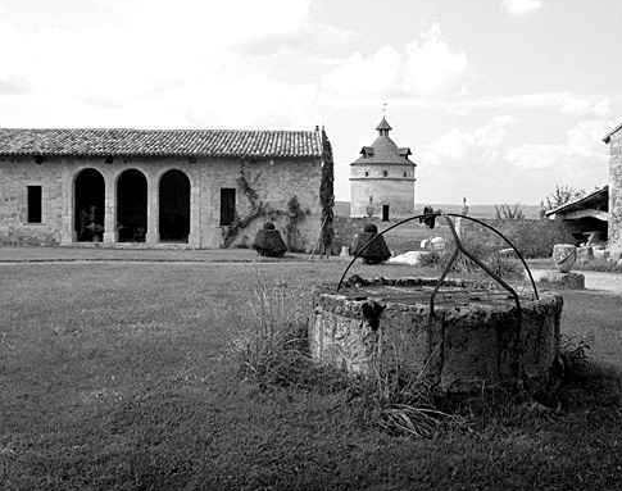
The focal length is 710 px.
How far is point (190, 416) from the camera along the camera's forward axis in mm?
5327

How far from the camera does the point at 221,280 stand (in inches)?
554

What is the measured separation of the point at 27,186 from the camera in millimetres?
27024

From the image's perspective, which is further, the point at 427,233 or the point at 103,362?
the point at 427,233

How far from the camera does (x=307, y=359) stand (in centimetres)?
620

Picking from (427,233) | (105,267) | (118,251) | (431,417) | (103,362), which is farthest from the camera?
(427,233)

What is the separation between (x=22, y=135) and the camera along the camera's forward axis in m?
28.7

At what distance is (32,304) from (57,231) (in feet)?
57.9

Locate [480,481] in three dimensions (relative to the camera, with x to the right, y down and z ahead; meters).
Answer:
(1.05, 1.46, 4.40)

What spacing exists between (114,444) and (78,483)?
55 centimetres

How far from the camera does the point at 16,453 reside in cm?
462

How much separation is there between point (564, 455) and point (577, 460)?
0.32 ft

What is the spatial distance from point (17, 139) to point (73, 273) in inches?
598

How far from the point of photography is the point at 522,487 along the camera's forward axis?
433cm

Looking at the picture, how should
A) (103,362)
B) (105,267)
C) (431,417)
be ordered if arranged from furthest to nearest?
1. (105,267)
2. (103,362)
3. (431,417)

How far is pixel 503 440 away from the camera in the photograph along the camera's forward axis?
4962 mm

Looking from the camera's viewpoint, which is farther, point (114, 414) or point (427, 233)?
point (427, 233)

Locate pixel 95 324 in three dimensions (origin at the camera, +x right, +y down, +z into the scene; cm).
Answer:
(-263, 97, 874)

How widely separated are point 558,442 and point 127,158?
23932mm

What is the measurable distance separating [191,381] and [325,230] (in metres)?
20.8

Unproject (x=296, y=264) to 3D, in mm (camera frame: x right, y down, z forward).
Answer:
(-373, 509, 18884)

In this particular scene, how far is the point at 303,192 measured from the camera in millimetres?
26153

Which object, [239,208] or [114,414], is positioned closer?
[114,414]
